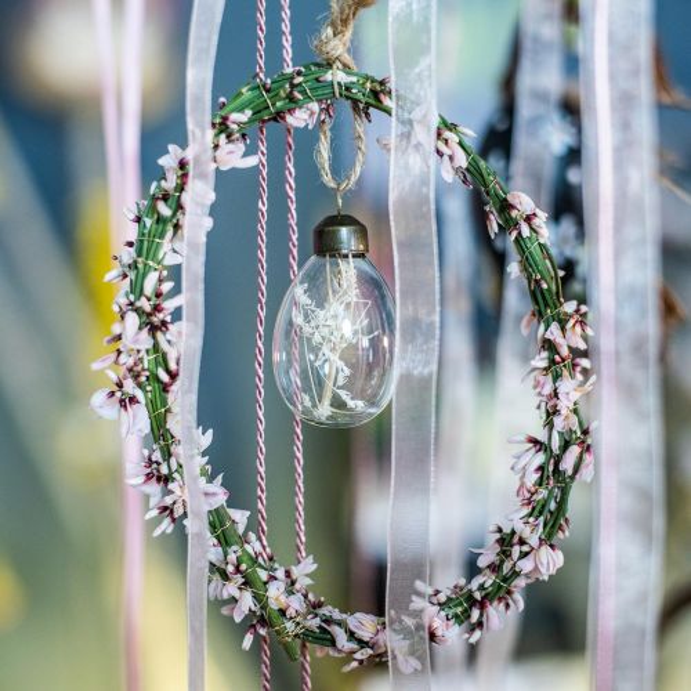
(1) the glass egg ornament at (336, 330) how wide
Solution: Maybe 3.4 cm.
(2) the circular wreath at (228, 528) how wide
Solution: Maybe 13.4 cm.
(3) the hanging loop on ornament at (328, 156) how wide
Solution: Maybe 1.4 cm.
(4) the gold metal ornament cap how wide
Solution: Maybe 1.5 cm.
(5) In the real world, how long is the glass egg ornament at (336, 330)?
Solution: I'd guess 6.0 cm.
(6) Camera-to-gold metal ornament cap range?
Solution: Approximately 43.6 cm.
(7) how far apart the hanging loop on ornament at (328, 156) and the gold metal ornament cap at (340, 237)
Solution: approx 2.5 cm
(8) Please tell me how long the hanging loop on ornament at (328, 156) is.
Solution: Somewhere around 3.1 cm.
